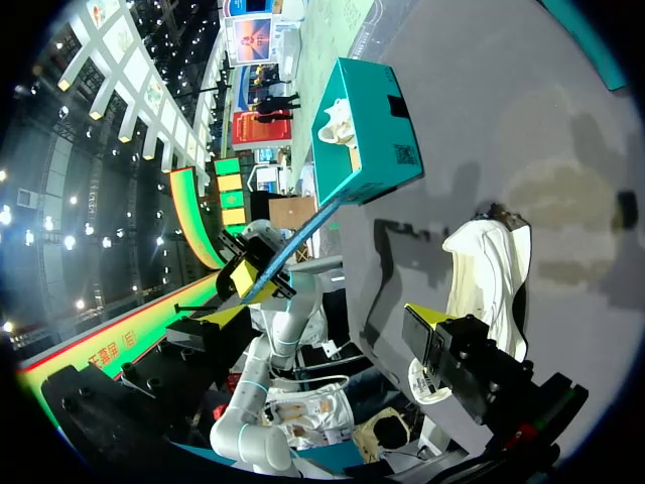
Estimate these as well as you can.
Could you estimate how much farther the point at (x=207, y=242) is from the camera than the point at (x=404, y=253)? Along the optical axis, the point at (x=207, y=242) is offset behind the point at (x=404, y=253) by 19.7 feet.
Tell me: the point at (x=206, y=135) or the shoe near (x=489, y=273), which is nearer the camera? When the point at (x=206, y=135) and the shoe near (x=489, y=273) are compared by distance to the camera, the closer is the shoe near (x=489, y=273).
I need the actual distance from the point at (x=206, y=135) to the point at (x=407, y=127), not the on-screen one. Measured in 3D, the distance from the point at (x=206, y=135) to the point at (x=407, y=127) is 29.3 feet.
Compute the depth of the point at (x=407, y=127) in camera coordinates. In camera coordinates, the point at (x=407, y=127) has a depth of 1.3 feet.
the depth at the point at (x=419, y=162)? The point at (x=419, y=162) has a depth from the camera of 1.3 feet.
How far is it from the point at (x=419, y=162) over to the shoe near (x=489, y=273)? The segment joining the point at (x=419, y=162) and the shoe near (x=489, y=273) has a length of 0.9 feet.
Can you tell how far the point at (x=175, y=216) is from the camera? From the look of it, the point at (x=175, y=216) is 19.8 feet from the camera.
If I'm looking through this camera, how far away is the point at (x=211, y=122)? The point at (x=211, y=122) appears at a camera distance of 22.5 feet.
